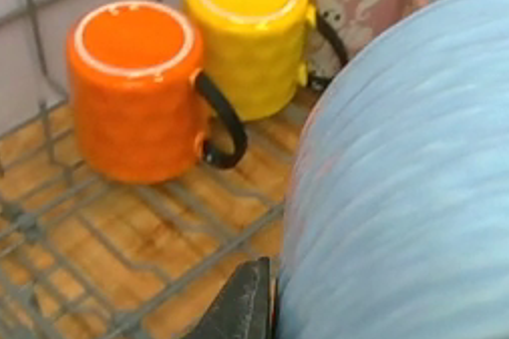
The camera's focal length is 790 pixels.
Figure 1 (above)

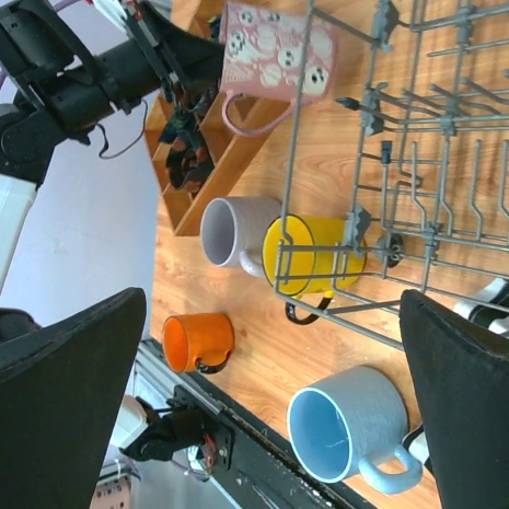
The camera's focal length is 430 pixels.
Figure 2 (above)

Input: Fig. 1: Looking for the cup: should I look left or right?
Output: left
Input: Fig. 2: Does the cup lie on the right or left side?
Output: right
